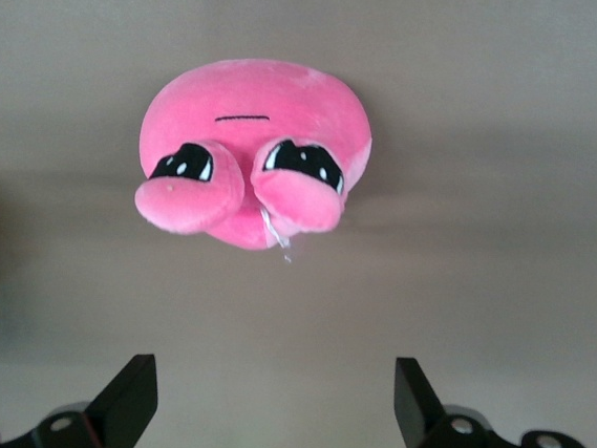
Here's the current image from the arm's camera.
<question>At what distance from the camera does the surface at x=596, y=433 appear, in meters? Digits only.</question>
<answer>0.536</answer>
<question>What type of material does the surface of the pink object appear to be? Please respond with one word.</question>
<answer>Plush</answer>
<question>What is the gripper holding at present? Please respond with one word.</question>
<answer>Nothing</answer>
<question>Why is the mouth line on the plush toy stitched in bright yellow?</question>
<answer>The mouth line on the plush toy is dark, not bright yellow.</answer>
